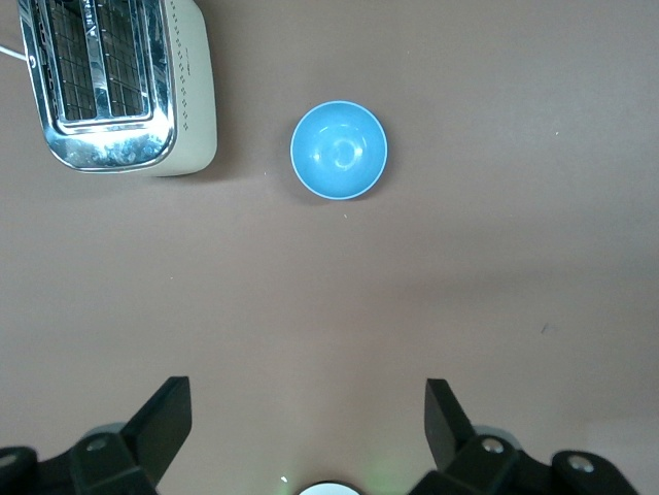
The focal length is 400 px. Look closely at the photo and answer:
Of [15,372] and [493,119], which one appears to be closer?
[493,119]

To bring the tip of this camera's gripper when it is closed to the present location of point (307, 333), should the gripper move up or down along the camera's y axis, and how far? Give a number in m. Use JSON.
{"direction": "down", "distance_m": 0.072}

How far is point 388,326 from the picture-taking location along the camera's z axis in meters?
0.65

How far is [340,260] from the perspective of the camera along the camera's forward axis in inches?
25.13

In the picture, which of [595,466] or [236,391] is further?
[236,391]

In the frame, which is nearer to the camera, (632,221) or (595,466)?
(595,466)

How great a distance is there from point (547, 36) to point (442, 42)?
6.01 inches

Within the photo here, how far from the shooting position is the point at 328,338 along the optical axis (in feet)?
2.16

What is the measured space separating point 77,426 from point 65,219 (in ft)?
1.19

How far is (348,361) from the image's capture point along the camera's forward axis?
0.67 meters

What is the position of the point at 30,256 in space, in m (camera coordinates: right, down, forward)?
(-0.492, 0.007, 0.644)

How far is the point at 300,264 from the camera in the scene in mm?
640

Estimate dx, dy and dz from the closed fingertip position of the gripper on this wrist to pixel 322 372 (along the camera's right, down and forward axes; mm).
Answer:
(-6, 140, 505)

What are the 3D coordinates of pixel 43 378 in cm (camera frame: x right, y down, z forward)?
(-49.6, 21.8, 67.9)

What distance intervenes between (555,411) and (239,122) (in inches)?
27.79

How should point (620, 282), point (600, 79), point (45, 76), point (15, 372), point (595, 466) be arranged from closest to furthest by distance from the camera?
point (595, 466), point (45, 76), point (600, 79), point (620, 282), point (15, 372)

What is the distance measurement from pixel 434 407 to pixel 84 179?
66.6cm

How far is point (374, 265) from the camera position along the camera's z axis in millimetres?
638

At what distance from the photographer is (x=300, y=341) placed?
26.00 inches

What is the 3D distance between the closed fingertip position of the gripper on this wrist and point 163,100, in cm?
39.3

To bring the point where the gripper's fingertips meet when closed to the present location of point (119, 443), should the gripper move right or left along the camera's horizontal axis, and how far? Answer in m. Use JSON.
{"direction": "left", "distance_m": 0.048}

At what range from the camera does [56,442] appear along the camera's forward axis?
698mm

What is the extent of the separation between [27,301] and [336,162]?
55.9 cm

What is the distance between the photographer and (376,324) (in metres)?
0.65

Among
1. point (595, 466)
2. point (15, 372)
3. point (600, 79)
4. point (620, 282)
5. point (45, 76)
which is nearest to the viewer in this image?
point (595, 466)

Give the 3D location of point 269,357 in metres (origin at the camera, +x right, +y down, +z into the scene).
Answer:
(-0.106, 0.176, 0.666)
